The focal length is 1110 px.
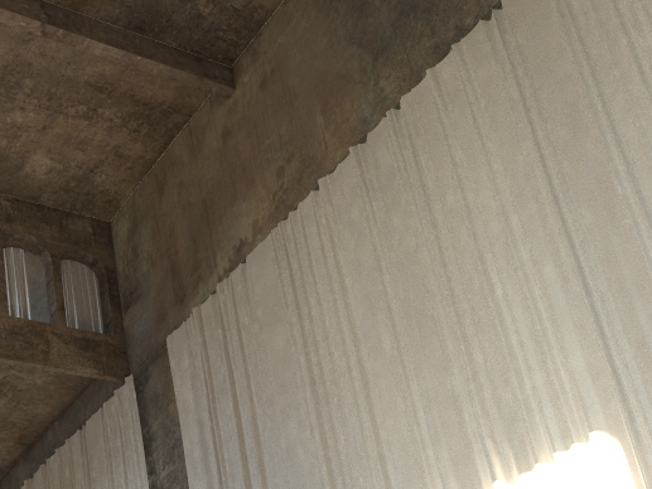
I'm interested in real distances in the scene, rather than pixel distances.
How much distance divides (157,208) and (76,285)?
1.78 metres

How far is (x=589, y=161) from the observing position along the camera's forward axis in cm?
960

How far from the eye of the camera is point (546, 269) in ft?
31.7

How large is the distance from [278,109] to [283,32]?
97cm

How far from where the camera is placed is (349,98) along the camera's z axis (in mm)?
12779

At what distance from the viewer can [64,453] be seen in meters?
16.4

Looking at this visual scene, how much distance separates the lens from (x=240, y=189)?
1423 centimetres

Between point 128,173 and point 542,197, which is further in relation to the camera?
point 128,173

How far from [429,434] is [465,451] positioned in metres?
0.47

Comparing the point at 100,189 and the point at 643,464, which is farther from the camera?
the point at 100,189

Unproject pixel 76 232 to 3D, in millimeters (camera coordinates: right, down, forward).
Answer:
(-3697, -196, 16528)

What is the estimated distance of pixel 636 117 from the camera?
931cm

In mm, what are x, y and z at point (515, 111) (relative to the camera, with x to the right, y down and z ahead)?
(1653, -1133, 10442)

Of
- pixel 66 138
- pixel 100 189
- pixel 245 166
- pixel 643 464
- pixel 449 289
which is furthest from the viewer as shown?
pixel 100 189

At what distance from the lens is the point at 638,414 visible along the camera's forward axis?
8615mm

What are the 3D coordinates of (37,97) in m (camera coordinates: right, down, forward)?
(-3.74, -1.89, 14.71)

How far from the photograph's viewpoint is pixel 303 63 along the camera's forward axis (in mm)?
13685

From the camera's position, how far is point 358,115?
495 inches

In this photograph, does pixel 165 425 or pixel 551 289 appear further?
pixel 165 425

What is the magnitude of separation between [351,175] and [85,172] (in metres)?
5.37

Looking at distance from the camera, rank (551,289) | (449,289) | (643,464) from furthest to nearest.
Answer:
(449,289), (551,289), (643,464)

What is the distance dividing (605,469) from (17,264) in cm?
996

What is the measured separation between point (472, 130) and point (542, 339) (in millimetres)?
2313
